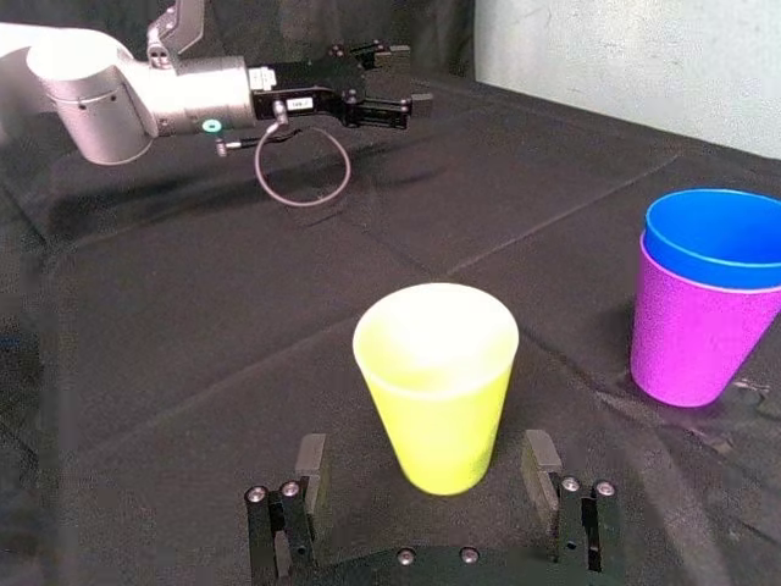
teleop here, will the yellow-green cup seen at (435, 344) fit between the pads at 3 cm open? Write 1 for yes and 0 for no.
0
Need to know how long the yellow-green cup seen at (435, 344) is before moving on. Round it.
9 cm
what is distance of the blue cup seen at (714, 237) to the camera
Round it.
24 cm
